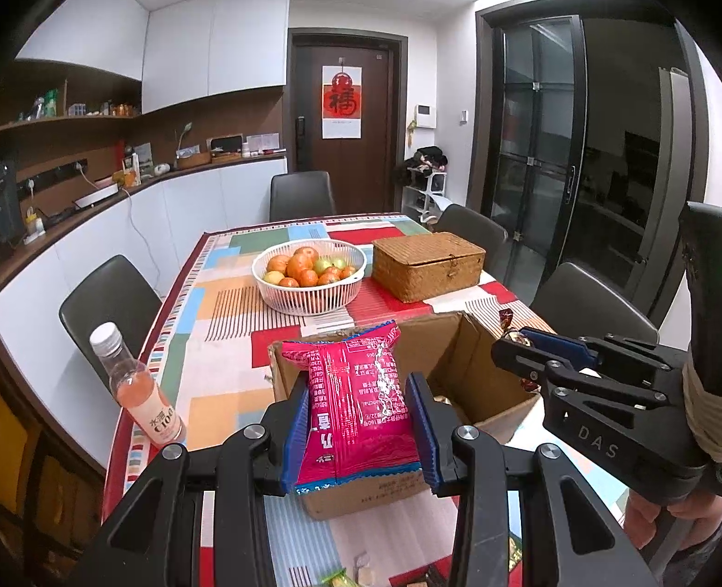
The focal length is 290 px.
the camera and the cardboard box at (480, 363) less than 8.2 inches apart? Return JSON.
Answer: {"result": false}
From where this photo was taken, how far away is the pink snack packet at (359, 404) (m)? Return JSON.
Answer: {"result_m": 0.098}
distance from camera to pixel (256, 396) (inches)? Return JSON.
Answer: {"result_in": 15.3}
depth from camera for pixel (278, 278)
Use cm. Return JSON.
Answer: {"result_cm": 60.2}
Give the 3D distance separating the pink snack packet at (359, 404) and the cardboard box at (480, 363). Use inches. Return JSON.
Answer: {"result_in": 10.3}
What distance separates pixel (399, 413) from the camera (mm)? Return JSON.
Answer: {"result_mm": 98}
